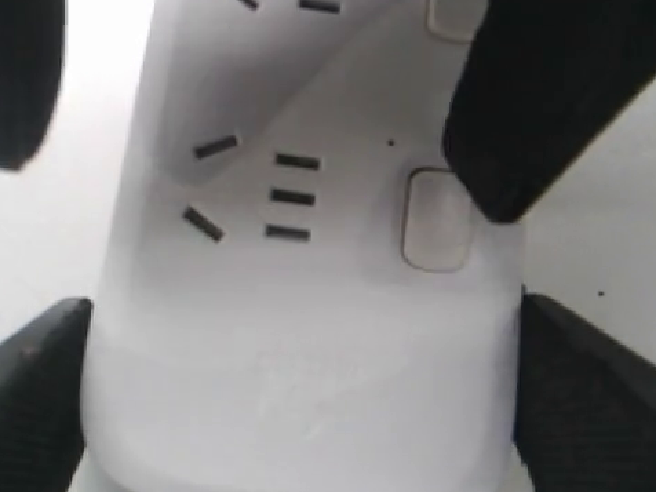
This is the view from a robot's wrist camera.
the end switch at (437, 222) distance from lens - 11.0 centimeters
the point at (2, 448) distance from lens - 8.8 centimeters
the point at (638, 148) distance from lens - 15.1 centimeters
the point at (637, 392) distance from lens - 8.7 centimeters
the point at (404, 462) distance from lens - 10.6 centimeters
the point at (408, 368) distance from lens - 10.7 centimeters
